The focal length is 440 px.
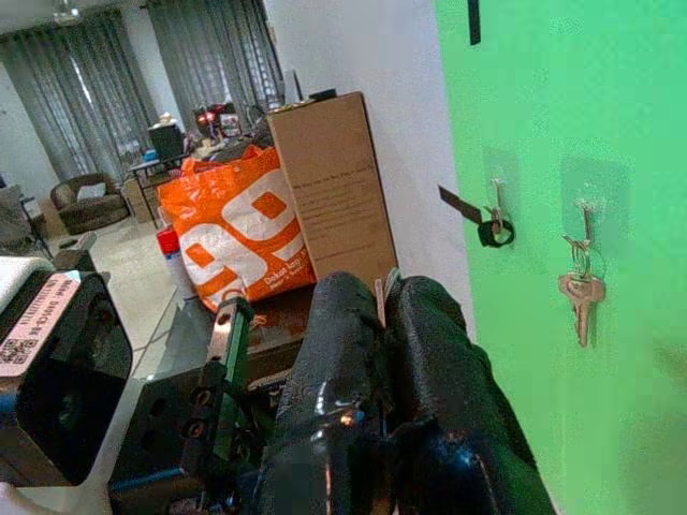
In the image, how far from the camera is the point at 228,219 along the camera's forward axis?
91.7cm

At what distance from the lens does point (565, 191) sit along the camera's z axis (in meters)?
0.258

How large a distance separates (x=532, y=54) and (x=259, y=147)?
0.767 m

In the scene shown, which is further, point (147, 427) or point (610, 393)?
point (610, 393)

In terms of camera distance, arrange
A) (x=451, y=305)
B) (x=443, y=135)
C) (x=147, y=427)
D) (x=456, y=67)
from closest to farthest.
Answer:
1. (x=451, y=305)
2. (x=147, y=427)
3. (x=456, y=67)
4. (x=443, y=135)

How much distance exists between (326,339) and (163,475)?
8.1 cm

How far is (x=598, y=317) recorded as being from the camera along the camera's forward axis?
0.839 ft

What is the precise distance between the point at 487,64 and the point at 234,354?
0.911ft

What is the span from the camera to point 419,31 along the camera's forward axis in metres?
0.428

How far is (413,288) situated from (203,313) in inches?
38.58

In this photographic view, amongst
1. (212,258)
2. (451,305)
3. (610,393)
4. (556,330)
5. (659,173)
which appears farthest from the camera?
(212,258)

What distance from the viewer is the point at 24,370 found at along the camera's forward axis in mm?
91

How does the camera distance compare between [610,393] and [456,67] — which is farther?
[456,67]

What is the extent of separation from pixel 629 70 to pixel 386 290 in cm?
17.9

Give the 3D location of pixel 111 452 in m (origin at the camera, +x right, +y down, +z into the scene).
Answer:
(-0.068, 0.059, 0.127)

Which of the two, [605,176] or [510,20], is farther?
[510,20]

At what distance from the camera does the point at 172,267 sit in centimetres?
105.6

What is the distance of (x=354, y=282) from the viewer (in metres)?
0.088

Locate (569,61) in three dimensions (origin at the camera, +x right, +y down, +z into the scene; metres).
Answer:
(0.124, -0.103, 0.228)

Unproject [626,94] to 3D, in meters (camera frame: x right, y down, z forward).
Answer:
(0.133, -0.074, 0.197)

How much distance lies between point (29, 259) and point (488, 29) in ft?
1.008

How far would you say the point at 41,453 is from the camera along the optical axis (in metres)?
0.093

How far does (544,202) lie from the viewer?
0.282 meters
